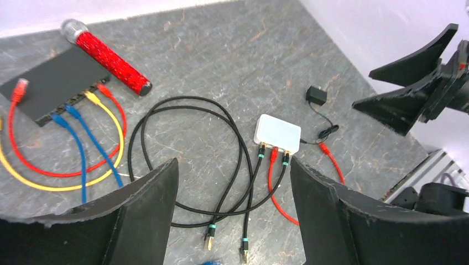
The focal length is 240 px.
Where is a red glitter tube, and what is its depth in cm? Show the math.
Pixel: (107, 55)
Edges: (63, 21), (149, 90)
Size in the image = √((149 - 63)² + (90 - 21)²) = 110 px
Actual size ≈ 23.1 cm
Depth = focal length · actual size / size in the image = 240 · 23.1 / 110 = 50.4 cm
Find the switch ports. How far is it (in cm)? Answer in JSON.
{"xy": [78, 102], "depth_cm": 48.3}
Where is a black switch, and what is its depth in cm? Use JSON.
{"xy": [50, 83], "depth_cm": 45.8}
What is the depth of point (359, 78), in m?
0.744
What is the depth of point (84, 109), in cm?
48.1
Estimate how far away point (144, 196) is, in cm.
9.3
